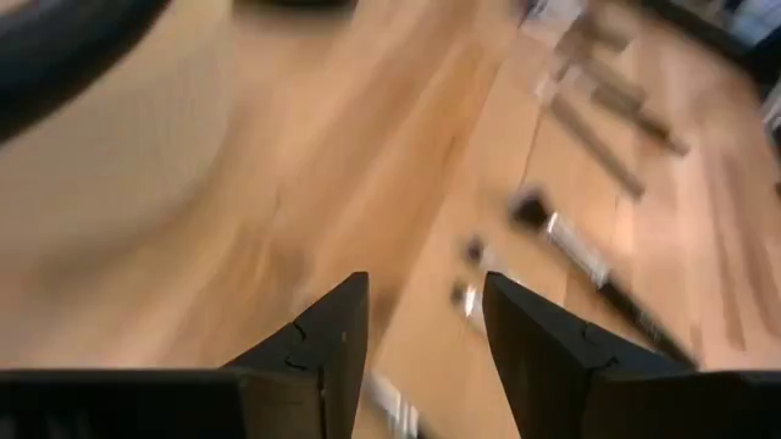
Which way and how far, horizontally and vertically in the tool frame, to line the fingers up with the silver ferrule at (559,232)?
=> Right: 9.8 cm and down: 3.8 cm
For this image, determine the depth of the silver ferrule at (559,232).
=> Roughly 25.7 cm
